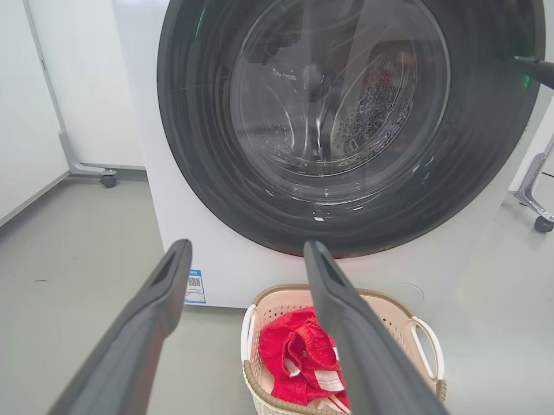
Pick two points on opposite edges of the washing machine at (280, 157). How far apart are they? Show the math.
Physical size ~ 56.3 cm
Endpoints: (144, 157), (521, 157)
Apparent size = 521 - 144 = 377 px
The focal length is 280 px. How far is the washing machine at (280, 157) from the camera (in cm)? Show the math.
Distance = focal length * physical size / apparent size = 280 * 56.3 / 377 = 41.8 cm
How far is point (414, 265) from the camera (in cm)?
51.9
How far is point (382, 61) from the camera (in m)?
0.37
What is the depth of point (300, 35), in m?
0.37
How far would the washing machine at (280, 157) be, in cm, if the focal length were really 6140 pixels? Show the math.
Distance = focal length * physical size / apparent size = 6140 * 56.3 / 377 = 916.9 cm
